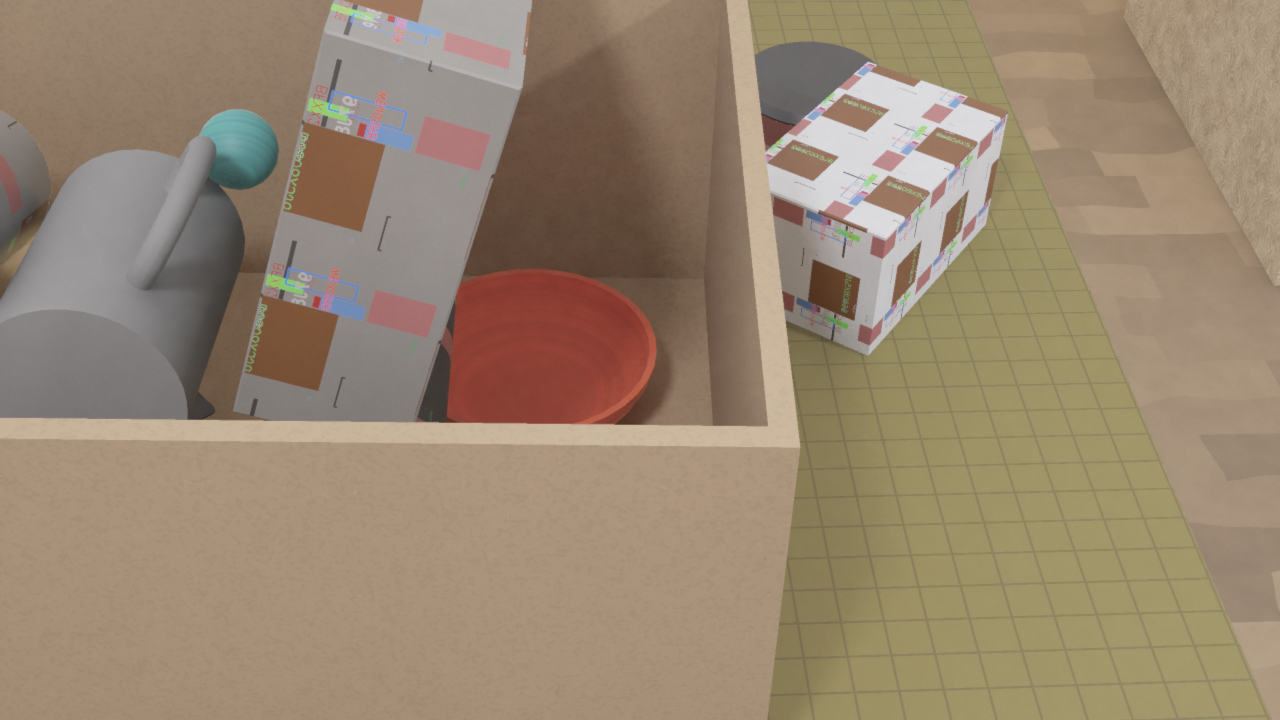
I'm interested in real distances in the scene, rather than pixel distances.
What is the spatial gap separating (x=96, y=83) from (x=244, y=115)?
126 millimetres

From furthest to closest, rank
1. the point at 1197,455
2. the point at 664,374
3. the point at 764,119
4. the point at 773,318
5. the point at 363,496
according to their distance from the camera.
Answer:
the point at 1197,455 → the point at 764,119 → the point at 664,374 → the point at 773,318 → the point at 363,496

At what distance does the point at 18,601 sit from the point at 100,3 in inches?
11.71

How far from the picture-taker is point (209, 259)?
2.048 feet

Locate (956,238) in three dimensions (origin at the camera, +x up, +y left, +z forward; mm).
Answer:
(60, -157, 816)

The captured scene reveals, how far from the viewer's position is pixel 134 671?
542mm

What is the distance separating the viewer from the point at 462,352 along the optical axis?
745 mm

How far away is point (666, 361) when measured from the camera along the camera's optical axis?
0.760m

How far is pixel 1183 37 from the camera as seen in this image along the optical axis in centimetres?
205.3

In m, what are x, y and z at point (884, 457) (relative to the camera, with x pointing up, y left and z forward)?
(-0.043, -0.107, 0.720)

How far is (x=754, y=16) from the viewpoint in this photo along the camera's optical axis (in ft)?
3.312

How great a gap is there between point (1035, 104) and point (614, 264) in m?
1.418

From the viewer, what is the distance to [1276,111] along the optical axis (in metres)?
1.799

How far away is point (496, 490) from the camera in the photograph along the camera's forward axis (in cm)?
48.8

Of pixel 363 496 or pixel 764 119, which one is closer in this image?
pixel 363 496

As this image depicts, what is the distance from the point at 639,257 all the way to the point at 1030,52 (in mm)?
1528

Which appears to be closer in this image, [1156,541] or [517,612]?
[517,612]

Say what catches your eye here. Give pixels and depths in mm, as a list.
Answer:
- bowl (546, 350): 755 mm
- ball (241, 149): 639 mm
